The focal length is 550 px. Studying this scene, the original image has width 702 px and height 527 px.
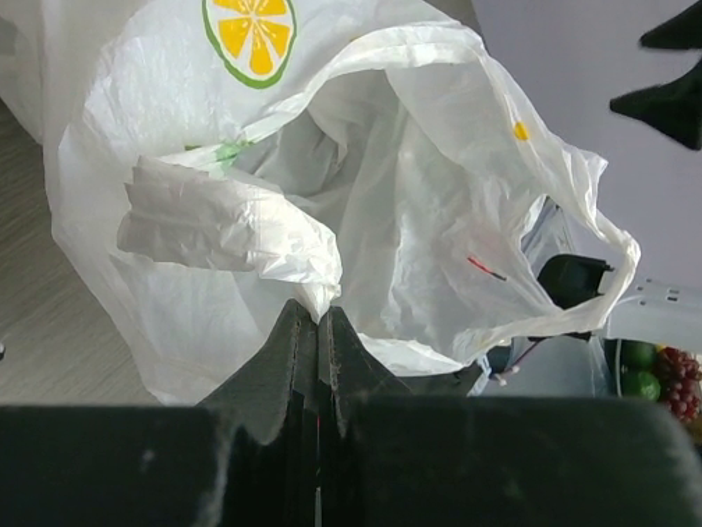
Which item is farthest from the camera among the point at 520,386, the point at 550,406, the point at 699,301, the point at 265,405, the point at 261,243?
the point at 520,386

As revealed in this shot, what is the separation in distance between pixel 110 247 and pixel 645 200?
0.832 meters

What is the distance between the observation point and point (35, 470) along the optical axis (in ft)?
0.103

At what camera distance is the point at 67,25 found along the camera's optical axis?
206 mm

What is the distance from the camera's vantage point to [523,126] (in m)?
0.339

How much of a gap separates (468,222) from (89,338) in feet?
0.848

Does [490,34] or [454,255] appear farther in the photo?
[490,34]

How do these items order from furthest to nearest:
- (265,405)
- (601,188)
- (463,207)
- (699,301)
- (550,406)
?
(601,188) → (699,301) → (463,207) → (265,405) → (550,406)

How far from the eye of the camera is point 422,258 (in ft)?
1.244

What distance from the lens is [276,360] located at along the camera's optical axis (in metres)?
0.100

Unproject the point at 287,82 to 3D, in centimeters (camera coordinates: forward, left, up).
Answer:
(26.3, 3.1, 8.8)

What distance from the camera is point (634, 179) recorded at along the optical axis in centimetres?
82.3

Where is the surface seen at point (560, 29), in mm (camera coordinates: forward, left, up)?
(747, -288, 320)

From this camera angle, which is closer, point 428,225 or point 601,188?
point 428,225

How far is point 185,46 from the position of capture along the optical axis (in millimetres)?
218

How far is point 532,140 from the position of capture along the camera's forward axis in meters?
0.338

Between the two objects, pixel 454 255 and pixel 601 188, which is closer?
pixel 454 255

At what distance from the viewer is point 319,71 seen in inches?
10.86

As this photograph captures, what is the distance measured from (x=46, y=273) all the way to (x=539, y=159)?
309 mm

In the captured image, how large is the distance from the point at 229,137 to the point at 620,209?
78.8cm

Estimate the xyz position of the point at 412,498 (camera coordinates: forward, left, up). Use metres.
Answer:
(0.032, -0.003, -0.013)

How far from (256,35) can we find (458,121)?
0.531 feet

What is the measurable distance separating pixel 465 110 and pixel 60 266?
27.6 centimetres
